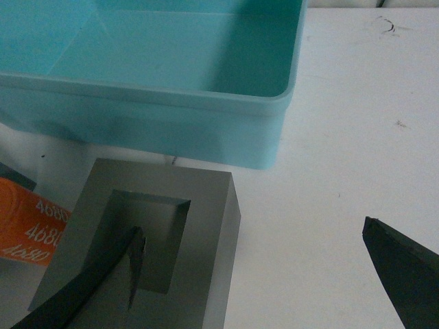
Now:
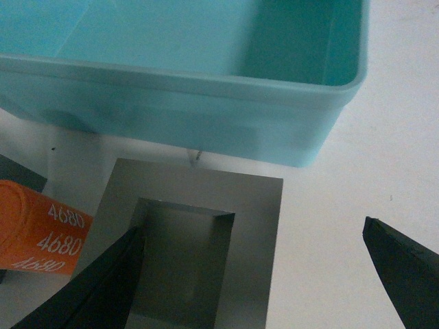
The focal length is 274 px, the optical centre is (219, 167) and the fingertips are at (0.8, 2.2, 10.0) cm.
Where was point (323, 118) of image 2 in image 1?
[268, 125]
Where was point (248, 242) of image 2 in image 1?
[200, 223]
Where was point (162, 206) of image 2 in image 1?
[133, 198]
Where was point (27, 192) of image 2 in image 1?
[18, 188]
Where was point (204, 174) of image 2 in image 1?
[168, 169]
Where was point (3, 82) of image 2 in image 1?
[0, 96]
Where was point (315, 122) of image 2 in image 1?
[263, 128]
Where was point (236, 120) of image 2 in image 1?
[202, 127]
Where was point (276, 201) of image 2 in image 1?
[224, 190]
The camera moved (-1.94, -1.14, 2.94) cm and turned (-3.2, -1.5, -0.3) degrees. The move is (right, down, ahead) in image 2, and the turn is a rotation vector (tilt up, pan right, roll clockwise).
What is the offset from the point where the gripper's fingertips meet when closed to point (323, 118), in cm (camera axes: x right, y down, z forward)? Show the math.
Match in image 1: (268, 125)
Lens distortion: small
With the camera's turn undone = (268, 125) rotated by (3.2, 1.5, 0.3) degrees = (276, 109)
Disparity in x = 276 - 323 = -47 px
Pixels from centre = 276 - 219 = 57 px
Depth = (focal length * move right - pixels from centre * move ahead) / disparity = (274 * (-1.94) - 57 * 2.94) / (-47) = (-531.56 - 167.58) / (-47) = -699.14 / (-47) = 14.9 cm
Right of the camera = (x - centre x) * depth / focal length = (323 - 219) * 14.9 / 274 = 5.7 cm
Down from the camera = (y - centre y) * depth / focal length = (118 - 167) * 14.9 / 274 = -2.7 cm
Offset = (right, down, depth) - fingertips = (5.7, -2.7, 14.9) - (0.8, 2.2, 10.0) = (4.9, -4.9, 4.9) cm
If I closed now, would that point be between the fingertips? no
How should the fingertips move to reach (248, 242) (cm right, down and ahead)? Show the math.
Match in image 1: (200, 223)
Lens distortion: small
With the camera's turn undone = (200, 223) rotated by (3.2, 1.5, 0.3) degrees = (207, 207)
Disparity in x = 207 - 248 = -41 px
Pixels from centre = 207 - 219 = -12 px
Depth = (focal length * move right - pixels from centre * move ahead) / disparity = (274 * (-1.94) - (-12) * 2.94) / (-41) = (-531.56 - (-35.28)) / (-41) = -496.28 / (-41) = 12.1 cm
Right of the camera = (x - centre x) * depth / focal length = (248 - 219) * 12.1 / 274 = 1.3 cm
Down from the camera = (y - centre y) * depth / focal length = (242 - 167) * 12.1 / 274 = 3.3 cm
Offset = (right, down, depth) - fingertips = (1.3, 3.3, 12.1) - (0.8, 2.2, 10.0) = (0.5, 1.1, 2.1) cm
If I closed now, would that point be between the fingertips? no
